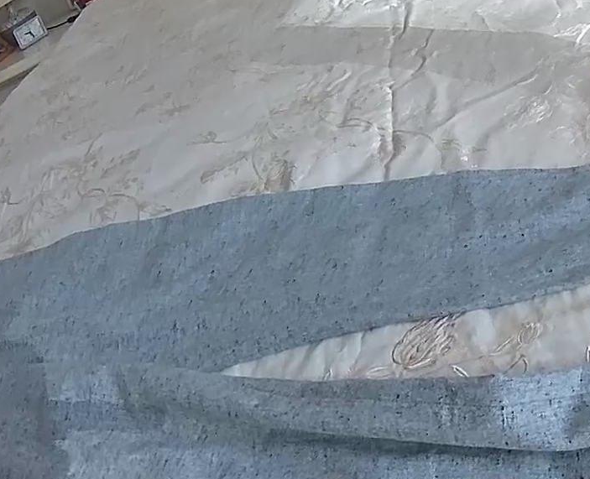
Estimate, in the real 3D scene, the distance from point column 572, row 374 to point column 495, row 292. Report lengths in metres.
approximately 0.115 metres
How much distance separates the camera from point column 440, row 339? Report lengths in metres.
approximately 0.421 metres
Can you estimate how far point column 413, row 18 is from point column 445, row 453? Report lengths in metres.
approximately 0.715 metres
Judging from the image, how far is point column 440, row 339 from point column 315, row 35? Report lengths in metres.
approximately 0.647 metres
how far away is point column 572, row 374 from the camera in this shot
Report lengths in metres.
approximately 0.325 metres
